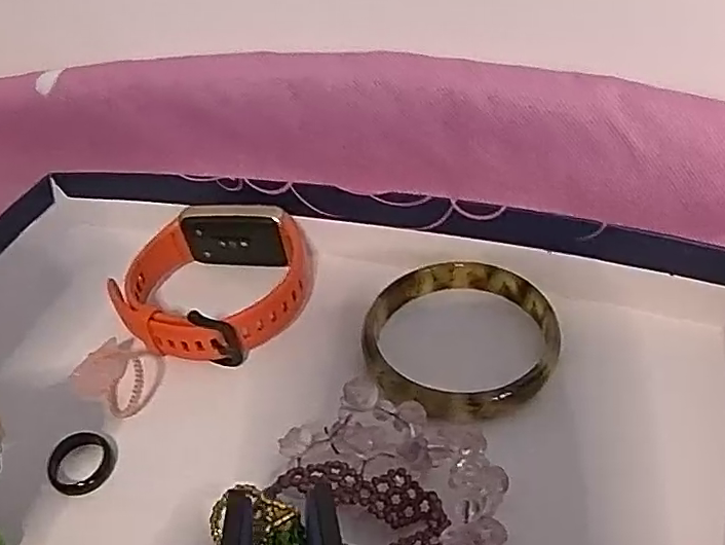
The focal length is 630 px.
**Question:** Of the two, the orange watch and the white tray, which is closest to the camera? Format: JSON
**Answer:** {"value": "white tray"}

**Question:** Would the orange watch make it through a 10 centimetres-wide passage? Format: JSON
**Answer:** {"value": true}

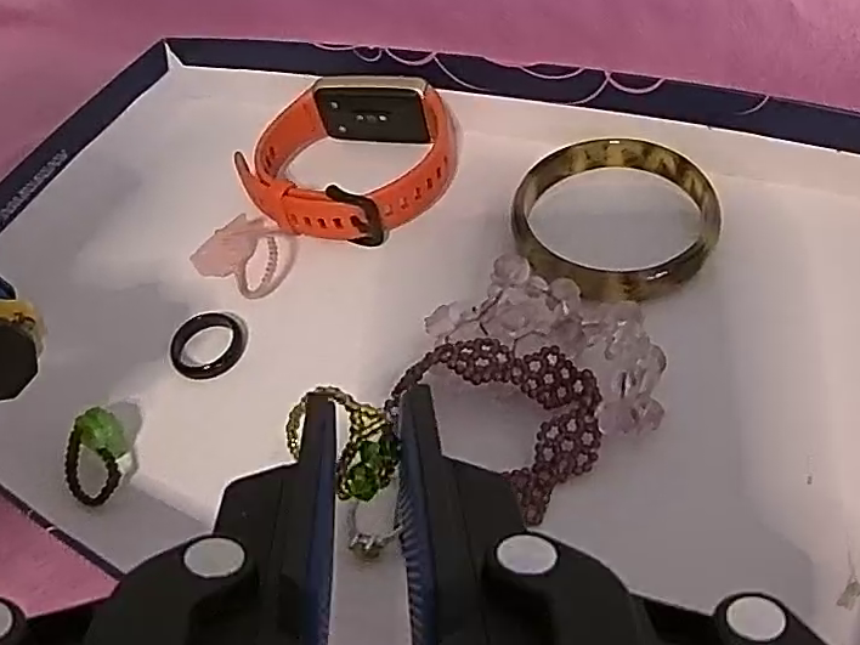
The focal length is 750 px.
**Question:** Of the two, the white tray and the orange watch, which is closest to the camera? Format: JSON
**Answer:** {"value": "white tray"}

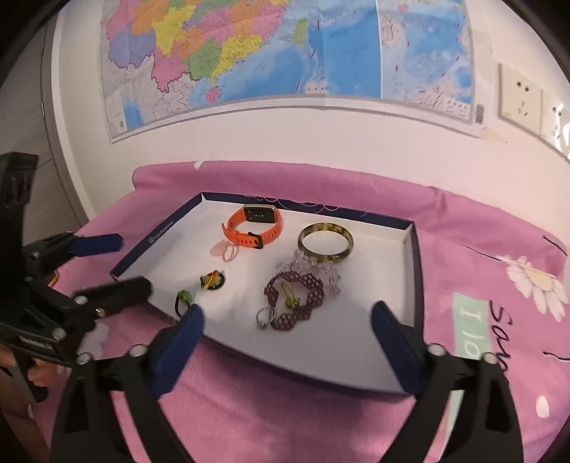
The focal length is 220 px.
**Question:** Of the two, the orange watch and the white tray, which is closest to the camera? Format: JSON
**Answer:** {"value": "white tray"}

